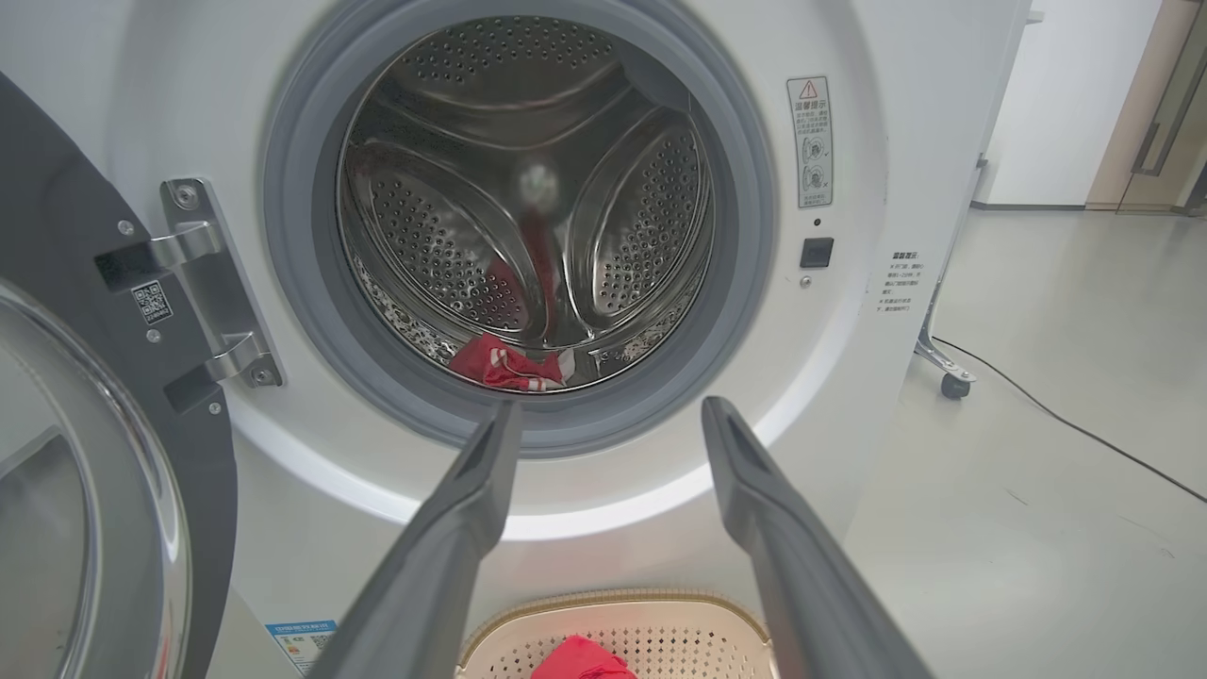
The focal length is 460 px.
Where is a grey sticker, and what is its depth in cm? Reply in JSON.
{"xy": [806, 88], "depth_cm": 26.9}
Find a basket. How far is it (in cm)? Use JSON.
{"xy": [681, 633], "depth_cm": 42.1}
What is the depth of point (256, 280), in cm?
29.2
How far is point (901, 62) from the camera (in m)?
0.258
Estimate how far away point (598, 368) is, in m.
0.376
